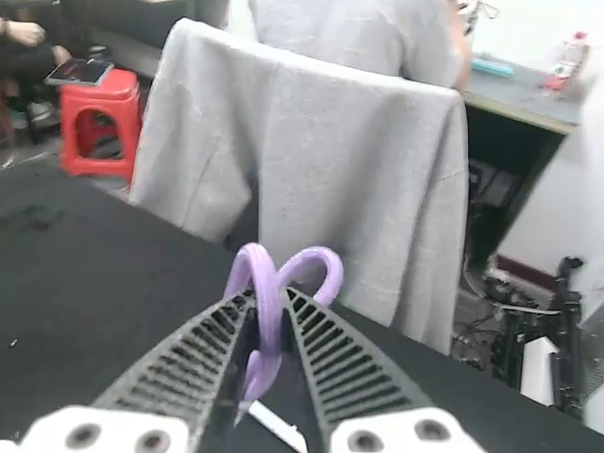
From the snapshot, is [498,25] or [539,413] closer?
[539,413]

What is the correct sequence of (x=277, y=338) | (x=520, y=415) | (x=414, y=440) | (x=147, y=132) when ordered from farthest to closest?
(x=147, y=132)
(x=520, y=415)
(x=277, y=338)
(x=414, y=440)

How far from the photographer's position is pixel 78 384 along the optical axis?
0.434 m

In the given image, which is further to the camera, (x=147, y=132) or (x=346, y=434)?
(x=147, y=132)

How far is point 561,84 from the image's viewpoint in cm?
142.9

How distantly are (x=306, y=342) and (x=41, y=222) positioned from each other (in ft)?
2.037

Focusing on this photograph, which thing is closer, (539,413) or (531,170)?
(539,413)

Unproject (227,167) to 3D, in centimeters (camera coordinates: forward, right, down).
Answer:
(71.3, -11.4, -9.2)

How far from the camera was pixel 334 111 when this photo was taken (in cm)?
60.2

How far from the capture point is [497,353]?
1353 millimetres

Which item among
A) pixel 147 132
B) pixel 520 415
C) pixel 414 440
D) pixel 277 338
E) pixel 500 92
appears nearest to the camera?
pixel 414 440

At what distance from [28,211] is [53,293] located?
17.2cm

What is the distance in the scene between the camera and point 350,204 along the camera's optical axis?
0.683 meters

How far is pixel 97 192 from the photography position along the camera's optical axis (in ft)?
2.206

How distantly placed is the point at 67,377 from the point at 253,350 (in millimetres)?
400

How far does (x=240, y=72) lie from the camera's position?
2.063 feet

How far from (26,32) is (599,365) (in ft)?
6.856

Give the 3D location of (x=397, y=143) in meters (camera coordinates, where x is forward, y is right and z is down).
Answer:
(0.605, 0.144, -0.111)

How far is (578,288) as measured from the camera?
1455mm

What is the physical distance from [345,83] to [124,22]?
1906 mm

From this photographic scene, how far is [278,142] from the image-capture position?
66.1 cm

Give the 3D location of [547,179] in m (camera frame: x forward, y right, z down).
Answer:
(1.526, 0.896, -0.152)

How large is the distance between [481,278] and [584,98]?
2.327 ft
